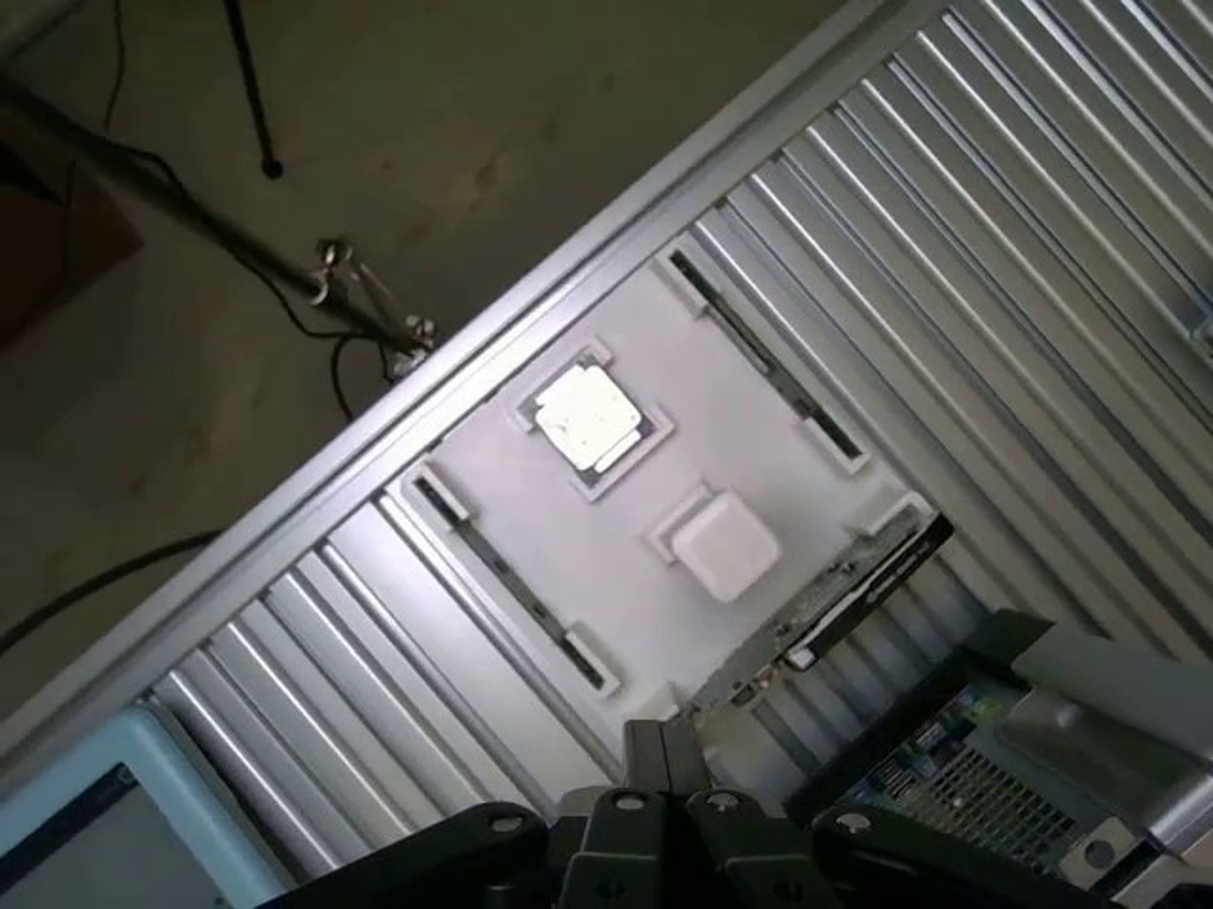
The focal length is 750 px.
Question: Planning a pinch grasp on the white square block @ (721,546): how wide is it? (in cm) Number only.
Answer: 2.7

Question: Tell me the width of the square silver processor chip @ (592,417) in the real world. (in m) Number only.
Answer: 0.053

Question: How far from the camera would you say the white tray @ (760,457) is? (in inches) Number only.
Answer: 15.1

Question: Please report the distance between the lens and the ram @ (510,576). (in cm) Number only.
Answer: 37.4

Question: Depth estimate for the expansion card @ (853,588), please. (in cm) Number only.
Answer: 30.8

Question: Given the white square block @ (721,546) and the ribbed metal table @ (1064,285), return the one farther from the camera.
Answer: ribbed metal table

